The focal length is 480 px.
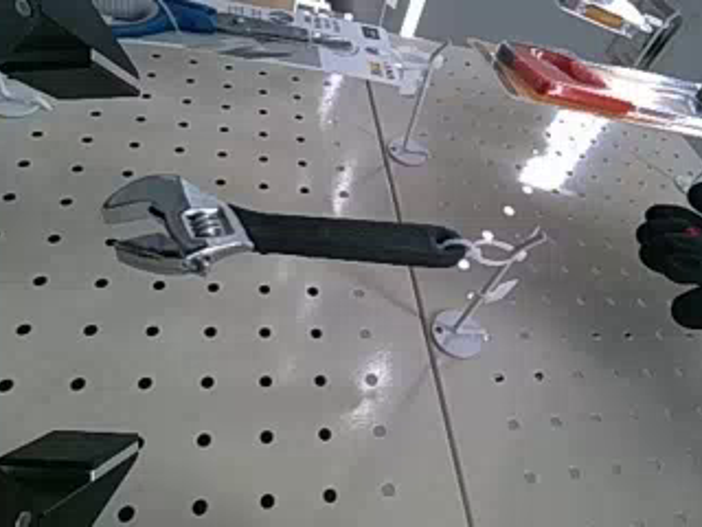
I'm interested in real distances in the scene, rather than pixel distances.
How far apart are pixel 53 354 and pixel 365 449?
15.7 cm

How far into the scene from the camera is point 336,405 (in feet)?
0.817

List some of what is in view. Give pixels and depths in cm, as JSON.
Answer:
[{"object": "wrench", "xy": [275, 229], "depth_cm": 19.1}]

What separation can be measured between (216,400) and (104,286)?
0.091m

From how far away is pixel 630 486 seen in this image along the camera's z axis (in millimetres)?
260

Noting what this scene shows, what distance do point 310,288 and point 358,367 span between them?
5.8 cm

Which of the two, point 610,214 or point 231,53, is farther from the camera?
point 610,214

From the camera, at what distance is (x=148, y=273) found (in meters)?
0.270

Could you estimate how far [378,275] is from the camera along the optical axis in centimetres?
31.0

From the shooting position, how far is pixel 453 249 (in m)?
0.214

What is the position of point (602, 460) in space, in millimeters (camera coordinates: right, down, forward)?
(145, 114, 266)

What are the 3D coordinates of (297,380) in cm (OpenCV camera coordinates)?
(-2.8, 6.2, 25.2)

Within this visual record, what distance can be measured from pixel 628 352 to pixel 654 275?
98 mm

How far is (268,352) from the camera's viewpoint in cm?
25.8

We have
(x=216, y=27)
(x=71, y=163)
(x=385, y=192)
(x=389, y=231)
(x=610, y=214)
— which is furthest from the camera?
(x=610, y=214)

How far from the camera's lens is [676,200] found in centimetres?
46.7

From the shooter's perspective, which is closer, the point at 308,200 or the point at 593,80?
the point at 308,200

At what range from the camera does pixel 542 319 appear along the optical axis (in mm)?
322
